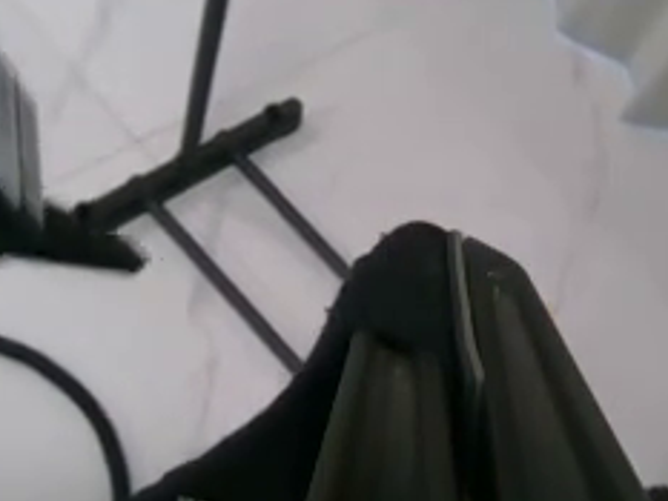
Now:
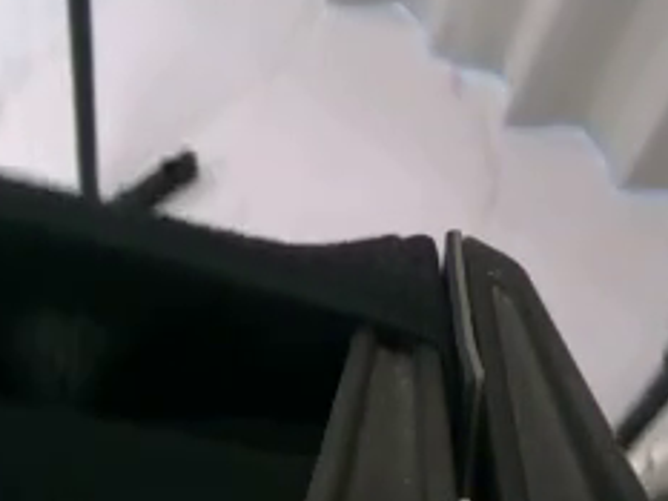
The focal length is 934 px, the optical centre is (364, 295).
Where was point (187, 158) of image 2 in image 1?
[293, 108]
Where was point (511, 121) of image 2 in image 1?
[628, 118]
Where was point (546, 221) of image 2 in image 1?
[648, 232]
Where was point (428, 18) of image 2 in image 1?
out of view
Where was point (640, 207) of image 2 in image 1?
out of view
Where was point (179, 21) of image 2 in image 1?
out of view
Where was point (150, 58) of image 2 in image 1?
out of view
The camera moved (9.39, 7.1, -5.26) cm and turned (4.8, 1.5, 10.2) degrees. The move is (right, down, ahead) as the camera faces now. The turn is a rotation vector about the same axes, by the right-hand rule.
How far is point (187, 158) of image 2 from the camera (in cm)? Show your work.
Match in image 1: (293, 108)
Lens distortion: small
Without the rotation = (293, 108) rotated by (-4.8, -1.5, -10.2) degrees = (245, 205)
Parallax in x = 245 − 187 = 58 px
Pixels from centre = 245 − 364 = -119 px
Depth = (focal length × move right − pixels from centre × move ahead) ÷ parallax = (934 × 9.39 − (-119) × (-5.26)) ÷ 58 = (8770.26 − 625.94) ÷ 58 = 8144.32 ÷ 58 = 140.4 cm
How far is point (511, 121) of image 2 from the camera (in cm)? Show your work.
Match in image 1: (628, 118)
Lens distortion: small
Without the rotation = (628, 118) rotated by (-4.8, -1.5, -10.2) degrees = (571, 158)
Parallax in x = 571 − 511 = 60 px
Pixels from centre = 571 − 364 = 207 px
Depth = (focal length × move right − pixels from centre × move ahead) ÷ parallax = (934 × 9.39 − 207 × (-5.26)) ÷ 60 = (8770.26 − (-1088.82)) ÷ 60 = 9859.08 ÷ 60 = 164.3 cm
